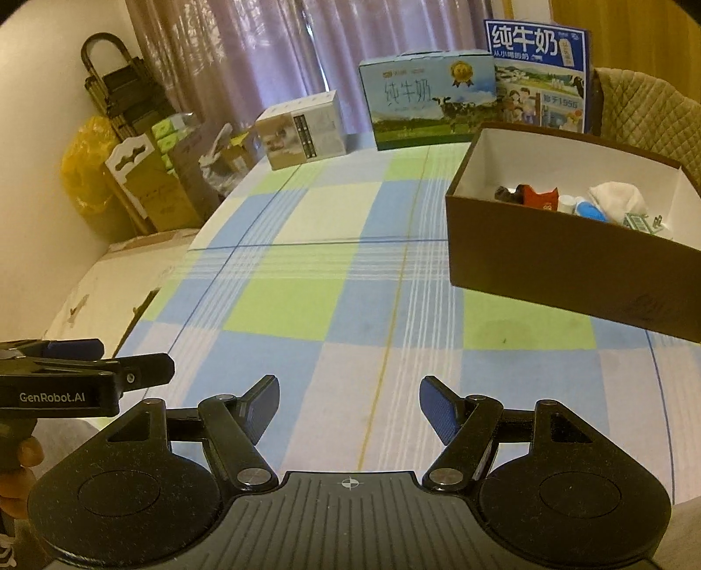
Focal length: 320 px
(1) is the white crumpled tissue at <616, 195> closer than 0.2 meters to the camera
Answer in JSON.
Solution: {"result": false}
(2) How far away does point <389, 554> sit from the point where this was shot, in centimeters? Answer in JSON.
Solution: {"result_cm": 3.9}
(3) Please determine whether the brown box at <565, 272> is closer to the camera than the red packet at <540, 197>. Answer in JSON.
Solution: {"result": true}
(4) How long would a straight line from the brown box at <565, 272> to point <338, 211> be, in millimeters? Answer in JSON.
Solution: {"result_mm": 373}
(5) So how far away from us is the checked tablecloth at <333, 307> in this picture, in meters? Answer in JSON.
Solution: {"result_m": 0.393}
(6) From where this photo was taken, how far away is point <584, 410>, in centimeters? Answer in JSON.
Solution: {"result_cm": 22.8}
